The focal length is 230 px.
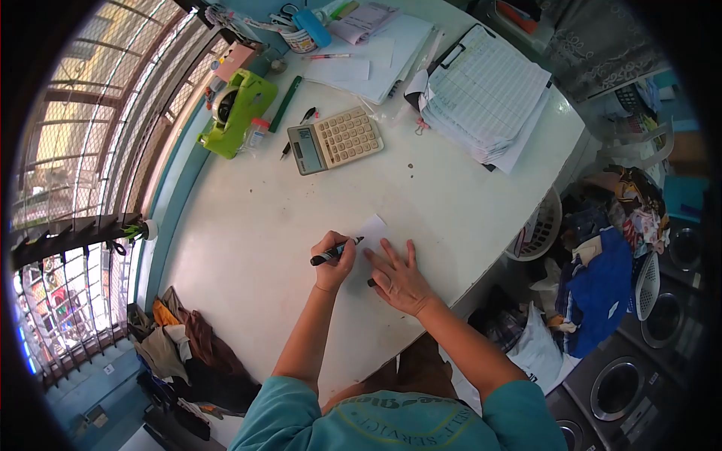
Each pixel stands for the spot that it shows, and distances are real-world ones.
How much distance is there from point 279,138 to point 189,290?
1.764ft

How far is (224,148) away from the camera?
1.386 ft

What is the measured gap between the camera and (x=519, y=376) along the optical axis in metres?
0.253

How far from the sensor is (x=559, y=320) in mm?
701

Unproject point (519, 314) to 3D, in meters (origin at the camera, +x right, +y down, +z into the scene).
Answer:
(0.641, 0.296, 0.772)

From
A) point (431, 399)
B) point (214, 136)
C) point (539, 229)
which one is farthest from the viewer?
point (539, 229)

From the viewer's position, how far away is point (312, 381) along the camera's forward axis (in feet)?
1.291

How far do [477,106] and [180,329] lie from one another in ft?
3.469

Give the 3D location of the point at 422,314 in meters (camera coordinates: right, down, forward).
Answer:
(0.111, 0.136, 0.419)

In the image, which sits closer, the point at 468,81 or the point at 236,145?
the point at 468,81

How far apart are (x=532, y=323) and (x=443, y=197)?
717mm

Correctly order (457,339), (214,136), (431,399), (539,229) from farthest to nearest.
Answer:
(539,229) → (214,136) → (457,339) → (431,399)

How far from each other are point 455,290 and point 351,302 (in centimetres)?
22.7

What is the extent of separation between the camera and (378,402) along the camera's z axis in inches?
10.93

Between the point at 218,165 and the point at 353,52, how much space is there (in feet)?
1.363

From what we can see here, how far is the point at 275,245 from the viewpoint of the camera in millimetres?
503

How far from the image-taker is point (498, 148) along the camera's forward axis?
36.6 cm

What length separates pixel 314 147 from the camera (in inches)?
16.68

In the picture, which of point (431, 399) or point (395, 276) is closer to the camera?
point (431, 399)

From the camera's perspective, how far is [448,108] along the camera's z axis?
1.267 feet

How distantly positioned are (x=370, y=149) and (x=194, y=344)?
29.37 inches

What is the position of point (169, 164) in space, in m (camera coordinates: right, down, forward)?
(-0.519, -0.210, 0.419)

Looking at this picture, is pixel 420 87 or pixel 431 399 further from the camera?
pixel 420 87
